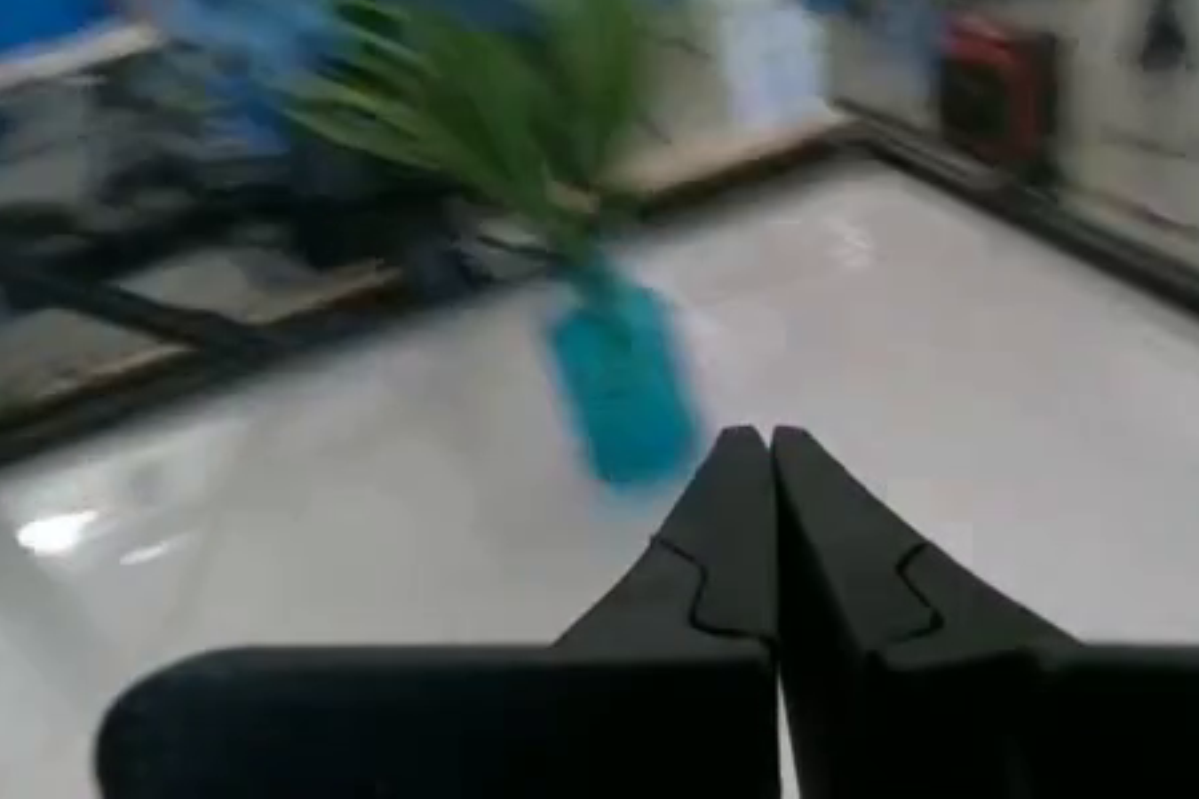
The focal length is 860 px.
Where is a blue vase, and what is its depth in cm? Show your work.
Location: (622, 384)
Edge pixels: (562, 398), (682, 362)
Apparent size = √((682 - 562)² + (398 - 362)²) = 125 px
Real size ≈ 6.1 cm
Distance = focal length × real size / apparent size = 860 × 6.1 / 125 = 42.0 cm
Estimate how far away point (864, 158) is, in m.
0.730
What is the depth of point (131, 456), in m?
0.556
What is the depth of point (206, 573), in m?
0.436
